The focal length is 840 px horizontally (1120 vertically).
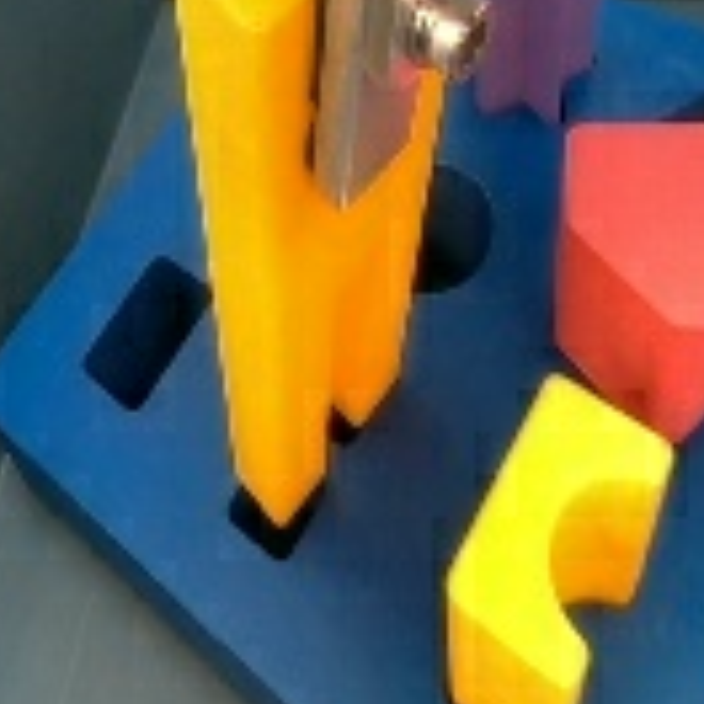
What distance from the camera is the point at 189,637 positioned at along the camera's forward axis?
0.868ft

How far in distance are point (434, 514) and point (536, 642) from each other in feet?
0.231

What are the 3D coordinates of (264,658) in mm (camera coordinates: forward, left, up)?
(228, 24, -62)

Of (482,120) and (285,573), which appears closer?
(285,573)

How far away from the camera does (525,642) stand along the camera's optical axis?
17.4 cm

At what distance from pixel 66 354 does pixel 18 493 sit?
2.58 inches

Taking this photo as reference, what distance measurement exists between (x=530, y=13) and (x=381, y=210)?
0.118 meters

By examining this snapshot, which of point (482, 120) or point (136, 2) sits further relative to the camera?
point (136, 2)

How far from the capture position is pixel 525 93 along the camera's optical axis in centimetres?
30.0

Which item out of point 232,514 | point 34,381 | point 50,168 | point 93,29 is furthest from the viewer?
point 93,29

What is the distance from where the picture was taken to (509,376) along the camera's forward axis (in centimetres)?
25.8

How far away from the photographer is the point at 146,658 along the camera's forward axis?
0.285 metres

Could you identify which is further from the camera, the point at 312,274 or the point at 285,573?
the point at 285,573

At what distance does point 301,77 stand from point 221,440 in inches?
5.66

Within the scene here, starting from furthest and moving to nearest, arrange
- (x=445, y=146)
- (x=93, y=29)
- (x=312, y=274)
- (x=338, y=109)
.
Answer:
(x=93, y=29) > (x=445, y=146) > (x=312, y=274) > (x=338, y=109)

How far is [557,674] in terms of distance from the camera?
17.1cm

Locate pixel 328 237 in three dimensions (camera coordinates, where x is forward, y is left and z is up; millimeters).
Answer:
(172, 5, 18)

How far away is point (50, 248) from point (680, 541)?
25.9 cm

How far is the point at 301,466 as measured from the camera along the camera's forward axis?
23.1 cm

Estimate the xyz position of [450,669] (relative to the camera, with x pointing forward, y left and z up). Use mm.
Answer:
(208, -23, -56)

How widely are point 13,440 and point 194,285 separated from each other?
7.3cm

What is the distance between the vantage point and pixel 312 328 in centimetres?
18.9

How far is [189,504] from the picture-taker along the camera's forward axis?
251mm
